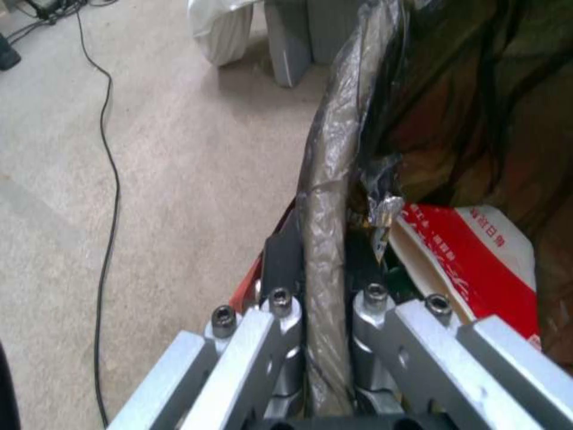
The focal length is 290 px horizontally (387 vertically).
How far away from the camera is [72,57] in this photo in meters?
0.899

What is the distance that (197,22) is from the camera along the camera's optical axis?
0.593 m

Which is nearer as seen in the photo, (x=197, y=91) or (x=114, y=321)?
(x=114, y=321)

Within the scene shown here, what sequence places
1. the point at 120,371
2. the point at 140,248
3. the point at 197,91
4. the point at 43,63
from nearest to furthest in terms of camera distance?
the point at 120,371 < the point at 140,248 < the point at 197,91 < the point at 43,63

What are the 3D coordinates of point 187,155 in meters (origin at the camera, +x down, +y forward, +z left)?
(-0.097, 0.591, 0.199)

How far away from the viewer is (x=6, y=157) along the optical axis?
68.8 centimetres

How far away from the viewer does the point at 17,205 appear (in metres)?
0.593

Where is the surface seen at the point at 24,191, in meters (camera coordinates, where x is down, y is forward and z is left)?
(-0.045, 0.610, 0.556)

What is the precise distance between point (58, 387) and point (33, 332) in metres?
0.098

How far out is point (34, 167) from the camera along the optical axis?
0.643m

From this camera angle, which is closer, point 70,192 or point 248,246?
point 248,246

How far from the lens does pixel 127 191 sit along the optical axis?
0.562 m

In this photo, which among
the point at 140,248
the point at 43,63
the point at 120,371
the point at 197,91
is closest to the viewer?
the point at 120,371

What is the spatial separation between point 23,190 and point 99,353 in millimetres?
408

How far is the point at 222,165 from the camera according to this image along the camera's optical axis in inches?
22.29

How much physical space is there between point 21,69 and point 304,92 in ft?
3.092

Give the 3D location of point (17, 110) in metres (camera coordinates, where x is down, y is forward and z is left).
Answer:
(-0.226, 0.791, 0.743)

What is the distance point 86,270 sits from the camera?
483 millimetres

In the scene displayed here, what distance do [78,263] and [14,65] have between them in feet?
2.678

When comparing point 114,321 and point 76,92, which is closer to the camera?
point 114,321

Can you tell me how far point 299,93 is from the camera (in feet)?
2.080

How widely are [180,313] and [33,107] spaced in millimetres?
717

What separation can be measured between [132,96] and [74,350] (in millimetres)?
493
